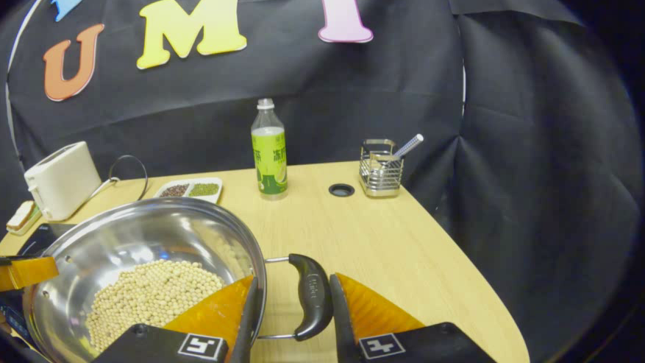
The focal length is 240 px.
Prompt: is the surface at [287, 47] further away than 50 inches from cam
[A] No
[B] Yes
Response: [A]

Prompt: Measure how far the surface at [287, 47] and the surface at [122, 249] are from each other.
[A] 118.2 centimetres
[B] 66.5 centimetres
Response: [B]

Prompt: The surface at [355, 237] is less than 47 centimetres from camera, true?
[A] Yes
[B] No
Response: [A]

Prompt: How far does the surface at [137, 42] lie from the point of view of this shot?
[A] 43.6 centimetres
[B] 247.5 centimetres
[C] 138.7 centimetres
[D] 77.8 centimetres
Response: [A]

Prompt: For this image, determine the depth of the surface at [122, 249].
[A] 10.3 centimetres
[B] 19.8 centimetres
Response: [B]

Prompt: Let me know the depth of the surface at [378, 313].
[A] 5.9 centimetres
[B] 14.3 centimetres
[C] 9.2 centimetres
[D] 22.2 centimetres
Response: [C]

